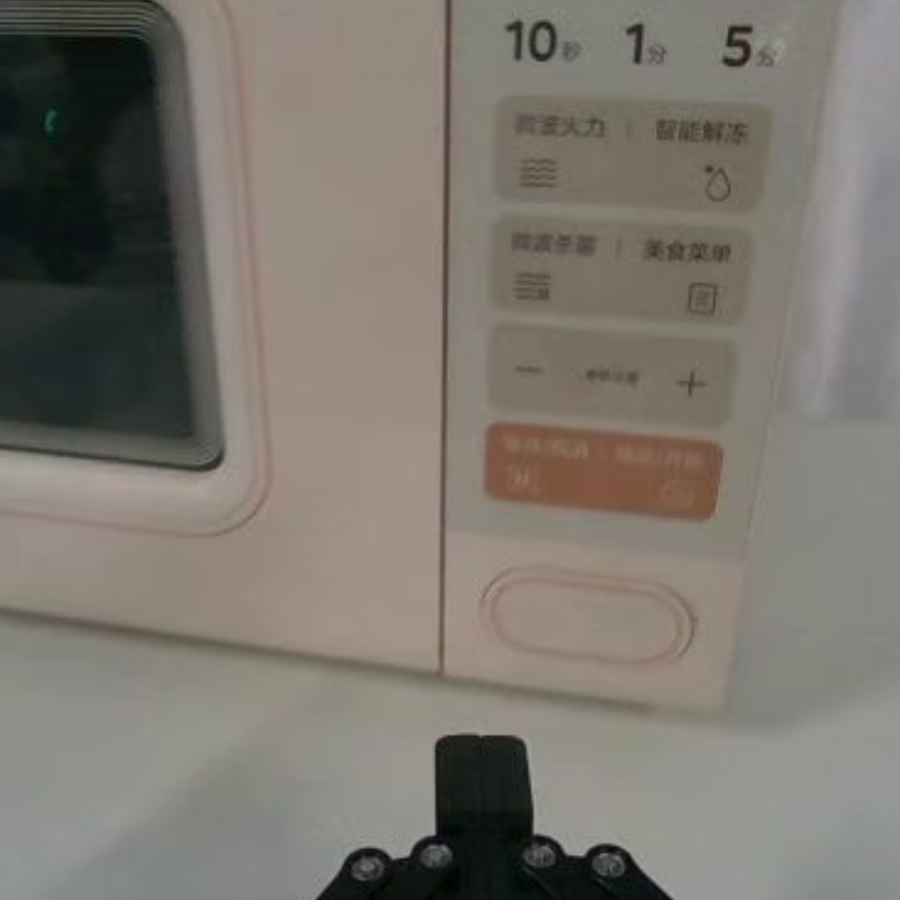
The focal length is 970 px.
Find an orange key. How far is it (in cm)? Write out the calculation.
Pixel: (608, 473)
Edges: (485, 459), (718, 482)
Apparent span = √((718 - 485)² + (482 - 459)²) = 234 px
Physical span ≈ 5.8 cm
Distance from the camera = focal length · physical span / apparent span = 970 · 5.8 / 234 = 24.0 cm
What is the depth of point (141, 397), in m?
0.27
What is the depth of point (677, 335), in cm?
22.5
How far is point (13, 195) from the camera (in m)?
0.25
